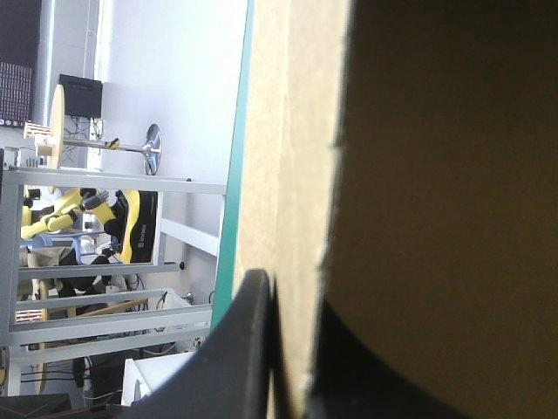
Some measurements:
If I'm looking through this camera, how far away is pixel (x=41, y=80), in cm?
About 411.6 cm.
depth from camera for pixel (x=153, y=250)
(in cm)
About 285.8 cm.
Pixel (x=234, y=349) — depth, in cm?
About 7.8 cm.
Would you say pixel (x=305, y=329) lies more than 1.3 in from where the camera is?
Yep.
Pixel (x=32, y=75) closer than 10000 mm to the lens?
Yep.
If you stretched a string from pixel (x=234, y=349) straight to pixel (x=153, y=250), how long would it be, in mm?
About 2919 mm.
